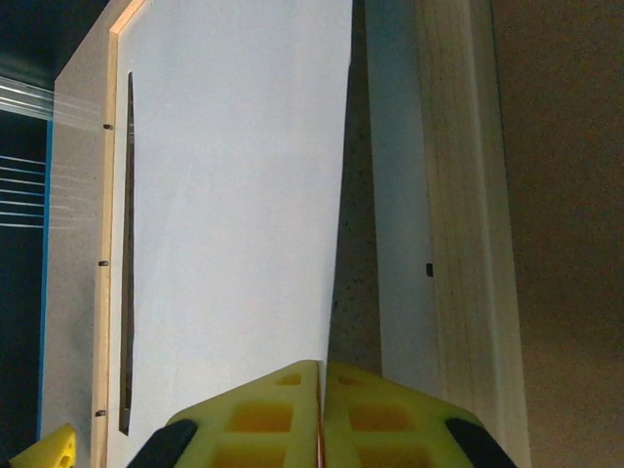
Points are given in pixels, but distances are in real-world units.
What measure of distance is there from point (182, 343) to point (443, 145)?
20.5cm

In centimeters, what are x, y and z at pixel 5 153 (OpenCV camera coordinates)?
(-50.3, -13.8, 61.7)

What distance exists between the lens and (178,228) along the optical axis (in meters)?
0.27

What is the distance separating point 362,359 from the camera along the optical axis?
6.63 inches

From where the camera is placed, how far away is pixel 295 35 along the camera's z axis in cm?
19.0

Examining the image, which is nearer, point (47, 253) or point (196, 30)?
point (196, 30)

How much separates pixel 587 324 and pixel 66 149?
0.63 m

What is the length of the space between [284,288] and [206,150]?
11.3cm

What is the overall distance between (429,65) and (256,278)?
0.13m

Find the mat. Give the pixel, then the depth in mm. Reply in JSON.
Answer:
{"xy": [396, 195], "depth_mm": 160}

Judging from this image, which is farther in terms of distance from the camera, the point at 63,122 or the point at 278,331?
the point at 63,122

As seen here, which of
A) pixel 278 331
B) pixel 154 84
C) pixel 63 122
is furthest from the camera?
pixel 63 122

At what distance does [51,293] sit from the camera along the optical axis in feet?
1.82

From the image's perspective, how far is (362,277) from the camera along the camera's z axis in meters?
0.17

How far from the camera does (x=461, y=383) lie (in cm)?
13.2

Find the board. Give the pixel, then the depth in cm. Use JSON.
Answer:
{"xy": [468, 243], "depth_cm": 13.4}

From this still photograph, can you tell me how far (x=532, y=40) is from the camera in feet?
0.42

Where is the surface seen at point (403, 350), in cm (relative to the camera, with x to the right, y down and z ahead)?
(3.6, 4.6, 15.5)

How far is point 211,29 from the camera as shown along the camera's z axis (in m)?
0.25
